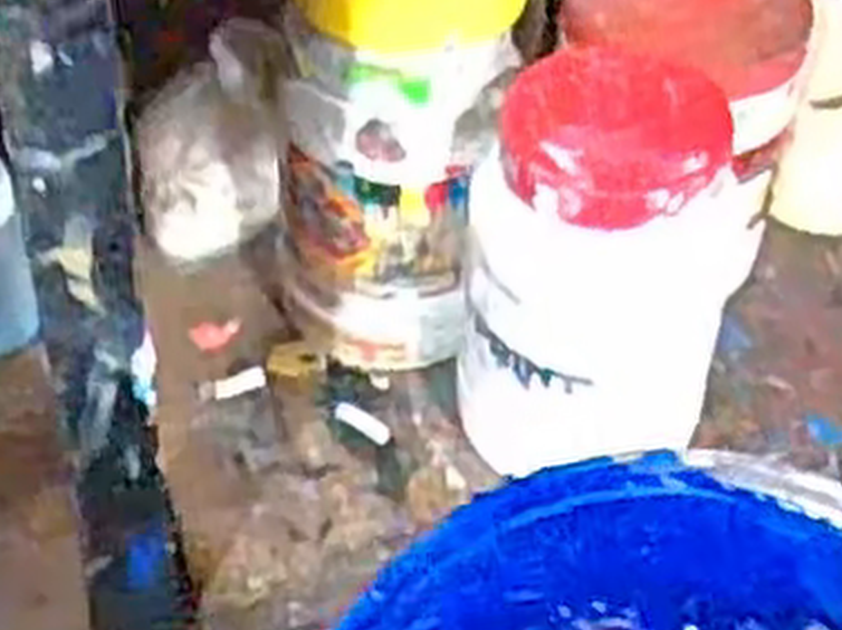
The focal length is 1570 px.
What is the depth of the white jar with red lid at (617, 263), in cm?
60.5
